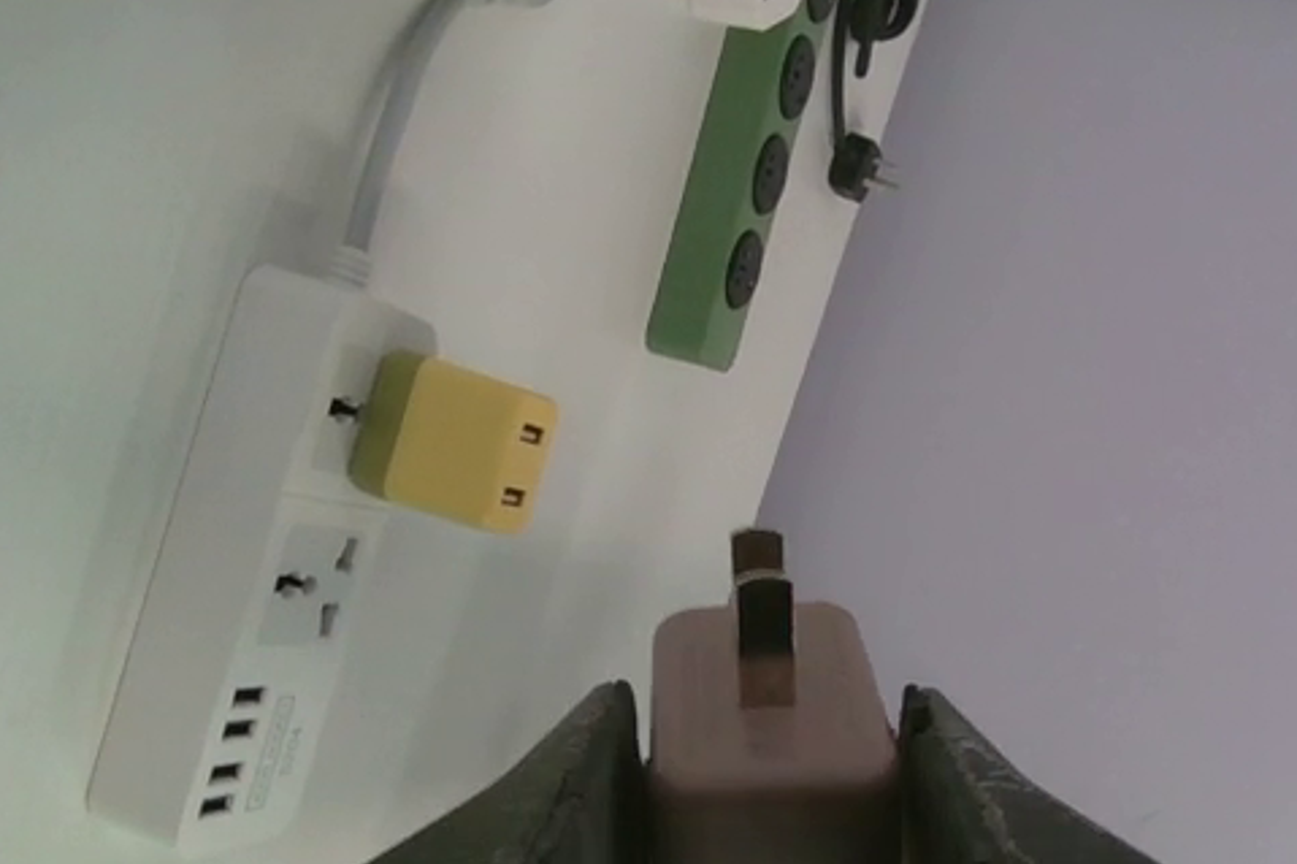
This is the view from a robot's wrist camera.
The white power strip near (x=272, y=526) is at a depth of 29.9 centimeters.
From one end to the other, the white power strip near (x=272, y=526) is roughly 15.4 centimeters.
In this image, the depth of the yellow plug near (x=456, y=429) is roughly 31.3 centimeters.
